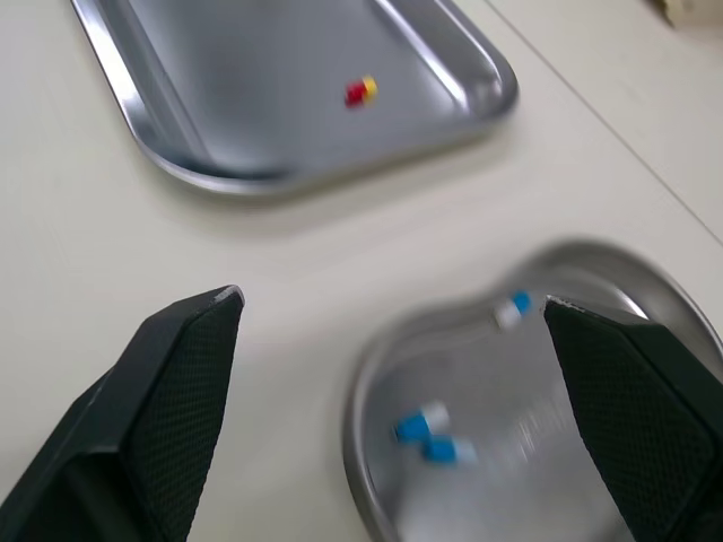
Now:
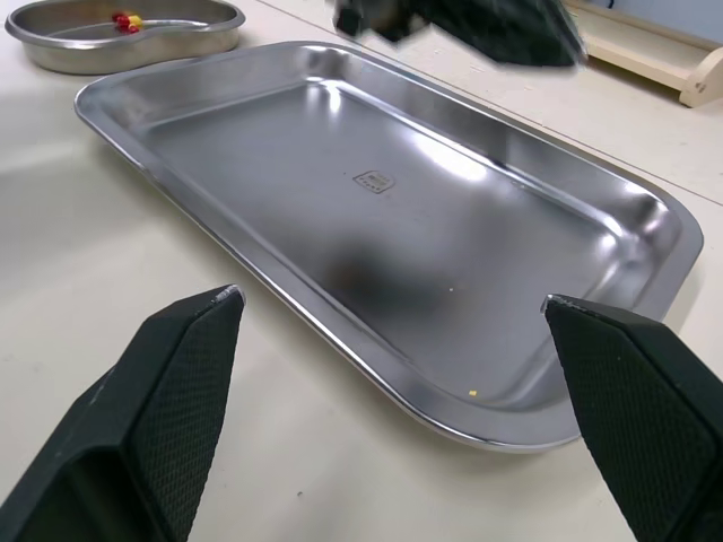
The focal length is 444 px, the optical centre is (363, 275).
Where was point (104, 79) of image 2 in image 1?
out of view
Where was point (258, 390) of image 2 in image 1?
[56, 83]
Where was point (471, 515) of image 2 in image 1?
[163, 194]
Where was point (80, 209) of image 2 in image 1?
out of view
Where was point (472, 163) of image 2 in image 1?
out of view
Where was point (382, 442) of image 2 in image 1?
[130, 140]
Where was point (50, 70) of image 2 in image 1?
out of view
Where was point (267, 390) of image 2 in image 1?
[63, 85]
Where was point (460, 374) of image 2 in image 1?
[220, 120]
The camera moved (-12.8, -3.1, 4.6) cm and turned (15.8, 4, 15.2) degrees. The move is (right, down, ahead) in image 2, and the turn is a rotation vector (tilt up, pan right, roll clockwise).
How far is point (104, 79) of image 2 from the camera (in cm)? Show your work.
Match in image 1: out of view, so can't triangulate
Estimated depth: about 25.5 cm
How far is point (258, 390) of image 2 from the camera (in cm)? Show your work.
Match in image 1: (56, 83)
Lens distortion: small
With the camera's turn undone = (56, 83) rotated by (-15.8, -4, -15.2) degrees = (2, 297)
Shift in x = 2 - 258 = -256 px
Pixels from centre = 2 - 363 = -361 px
Depth = (focal length * move right - pixels from centre * move ahead) / shift = (444 * (-12.8) - (-361) * 4.6) / (-256) = (-5683.2 - (-1660.6)) / (-256) = -4022.6 / (-256) = 15.7 cm
